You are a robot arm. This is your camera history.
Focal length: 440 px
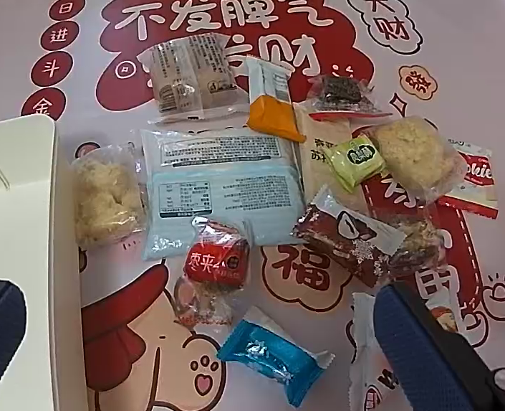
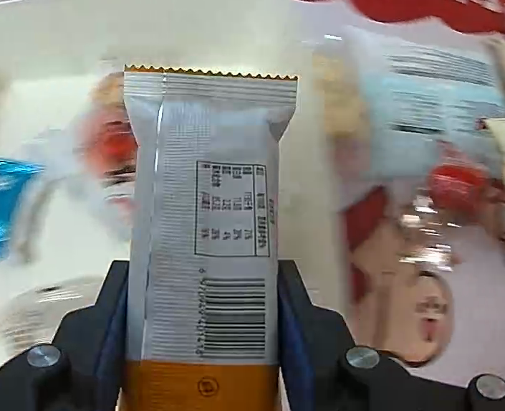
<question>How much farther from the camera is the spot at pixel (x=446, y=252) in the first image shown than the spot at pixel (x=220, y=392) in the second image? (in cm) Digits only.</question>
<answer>29.1</answer>
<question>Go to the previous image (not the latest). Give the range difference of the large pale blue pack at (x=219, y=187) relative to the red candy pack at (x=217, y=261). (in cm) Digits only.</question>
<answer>5.2</answer>
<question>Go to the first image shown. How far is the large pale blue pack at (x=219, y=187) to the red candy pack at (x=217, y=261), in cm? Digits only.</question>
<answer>7.7</answer>
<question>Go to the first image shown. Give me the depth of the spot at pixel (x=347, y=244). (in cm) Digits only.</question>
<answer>34.5</answer>
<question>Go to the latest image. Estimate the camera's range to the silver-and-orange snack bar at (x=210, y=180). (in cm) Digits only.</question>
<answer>10.9</answer>
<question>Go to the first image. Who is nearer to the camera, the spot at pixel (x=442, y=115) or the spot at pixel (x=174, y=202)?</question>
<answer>spot at pixel (x=174, y=202)</answer>
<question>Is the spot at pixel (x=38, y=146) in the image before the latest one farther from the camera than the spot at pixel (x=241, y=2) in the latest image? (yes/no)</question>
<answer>yes</answer>
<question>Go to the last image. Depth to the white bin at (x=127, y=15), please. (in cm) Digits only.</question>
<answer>27.2</answer>
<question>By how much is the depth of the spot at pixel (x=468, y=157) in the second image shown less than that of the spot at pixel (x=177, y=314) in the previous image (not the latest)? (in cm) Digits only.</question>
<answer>6.0</answer>
